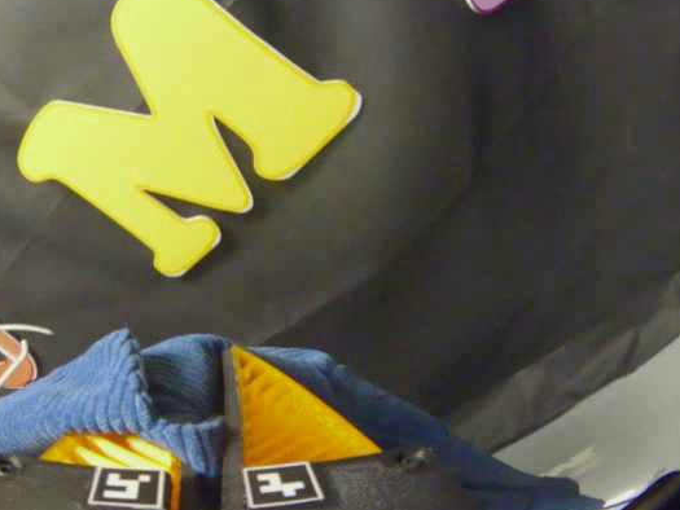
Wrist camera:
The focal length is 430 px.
| lens-to-point at (514,392) distance (centimeters) | 95 |
| the point at (23,183) distance from lens (centimeters) | 39 |
| camera-to-point at (518,177) distance (centimeters) | 54 |
